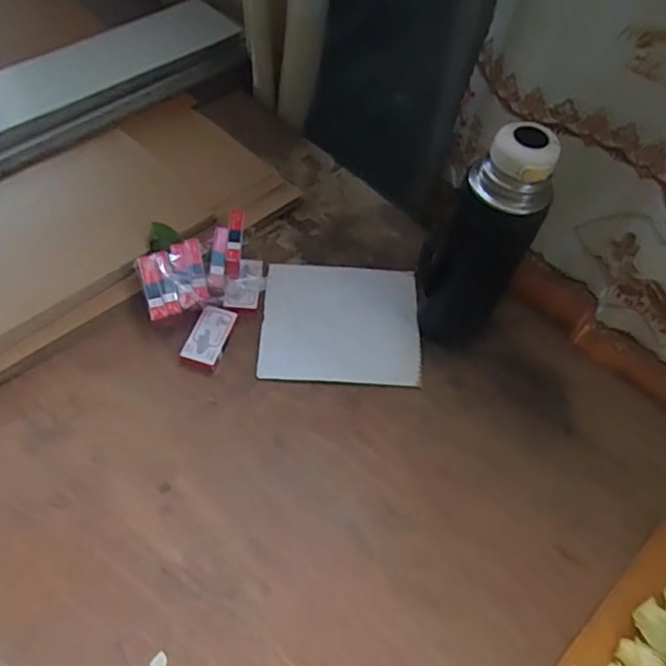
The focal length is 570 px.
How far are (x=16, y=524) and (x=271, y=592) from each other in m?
0.231

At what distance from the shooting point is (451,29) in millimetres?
571

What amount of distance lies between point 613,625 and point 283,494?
0.998 ft

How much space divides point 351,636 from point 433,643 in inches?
2.71

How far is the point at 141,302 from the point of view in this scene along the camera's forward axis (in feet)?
2.034

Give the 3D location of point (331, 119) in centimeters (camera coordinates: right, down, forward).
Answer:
(-0.3, -30.8, 82.1)

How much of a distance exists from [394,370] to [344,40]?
42.5 cm

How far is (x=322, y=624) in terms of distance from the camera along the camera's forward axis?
1.561ft

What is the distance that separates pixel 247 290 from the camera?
61.6 cm

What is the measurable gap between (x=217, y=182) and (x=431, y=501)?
46.3cm

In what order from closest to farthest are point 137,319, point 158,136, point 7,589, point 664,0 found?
1. point 664,0
2. point 7,589
3. point 137,319
4. point 158,136

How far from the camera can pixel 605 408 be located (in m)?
0.608

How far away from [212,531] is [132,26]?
0.745 metres

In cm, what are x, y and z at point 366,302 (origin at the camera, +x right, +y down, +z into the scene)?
(3.8, -3.5, 64.7)

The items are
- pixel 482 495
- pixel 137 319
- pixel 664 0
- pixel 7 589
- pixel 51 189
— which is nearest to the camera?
pixel 664 0

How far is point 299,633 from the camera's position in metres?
0.471

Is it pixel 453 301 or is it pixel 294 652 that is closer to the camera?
pixel 294 652

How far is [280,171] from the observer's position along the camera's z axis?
0.772 metres

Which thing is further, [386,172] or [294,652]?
[386,172]

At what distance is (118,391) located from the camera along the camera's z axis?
57.6 centimetres

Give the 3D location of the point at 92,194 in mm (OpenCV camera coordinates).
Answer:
(-296, -170, 700)

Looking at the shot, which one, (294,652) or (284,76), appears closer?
(294,652)

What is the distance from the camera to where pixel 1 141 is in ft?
2.292
